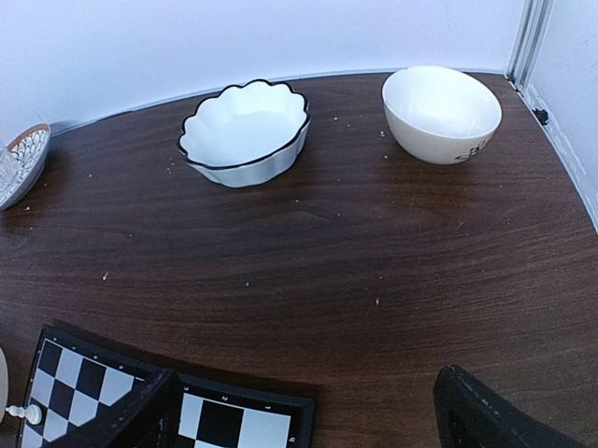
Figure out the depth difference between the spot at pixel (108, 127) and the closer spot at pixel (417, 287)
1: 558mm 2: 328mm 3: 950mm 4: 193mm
4
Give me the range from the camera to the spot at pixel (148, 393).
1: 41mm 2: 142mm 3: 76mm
3
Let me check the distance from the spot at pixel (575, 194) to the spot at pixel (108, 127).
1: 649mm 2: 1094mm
1
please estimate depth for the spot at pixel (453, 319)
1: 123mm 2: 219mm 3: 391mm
2
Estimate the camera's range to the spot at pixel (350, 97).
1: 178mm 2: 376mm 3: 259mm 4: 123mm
2
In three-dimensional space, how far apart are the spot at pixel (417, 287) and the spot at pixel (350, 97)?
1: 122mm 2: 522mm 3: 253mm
3
